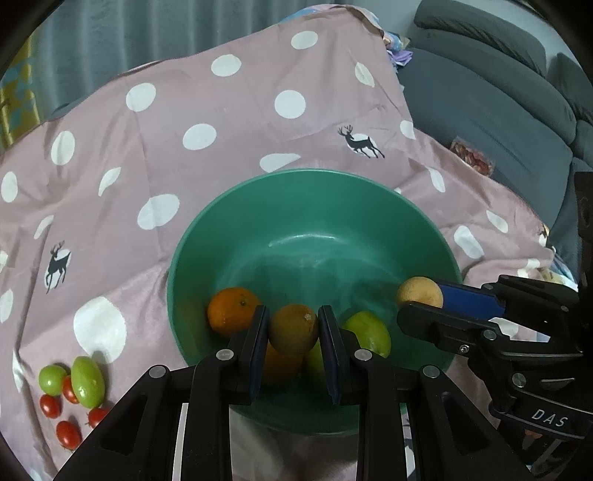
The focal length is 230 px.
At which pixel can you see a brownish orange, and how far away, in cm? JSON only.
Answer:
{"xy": [292, 327], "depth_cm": 10.3}

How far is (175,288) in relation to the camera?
12.8 cm

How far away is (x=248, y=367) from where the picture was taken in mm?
74

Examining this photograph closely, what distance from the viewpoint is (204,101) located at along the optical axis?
37.0 centimetres

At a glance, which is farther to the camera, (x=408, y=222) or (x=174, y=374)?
(x=408, y=222)

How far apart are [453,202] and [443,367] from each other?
38.0 cm

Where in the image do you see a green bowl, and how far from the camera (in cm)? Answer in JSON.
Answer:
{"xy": [315, 207], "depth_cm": 22.4}

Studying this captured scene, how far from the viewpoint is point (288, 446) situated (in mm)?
110

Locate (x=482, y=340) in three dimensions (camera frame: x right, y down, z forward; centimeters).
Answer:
(7.8, 3.7, 6.6)

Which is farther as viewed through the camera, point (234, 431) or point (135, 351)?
point (135, 351)

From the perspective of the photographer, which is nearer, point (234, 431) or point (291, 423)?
point (291, 423)

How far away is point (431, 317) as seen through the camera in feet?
0.29

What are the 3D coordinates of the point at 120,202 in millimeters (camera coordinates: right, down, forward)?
(-275, -80, 278)

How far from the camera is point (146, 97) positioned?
1.028 feet

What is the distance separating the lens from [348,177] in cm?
20.0

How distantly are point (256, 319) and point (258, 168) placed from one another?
288 mm

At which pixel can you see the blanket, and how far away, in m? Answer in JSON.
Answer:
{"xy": [222, 122], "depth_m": 0.389}

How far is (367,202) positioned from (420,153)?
38.8 cm

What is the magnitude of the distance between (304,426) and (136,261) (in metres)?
0.24

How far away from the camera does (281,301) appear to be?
0.660ft
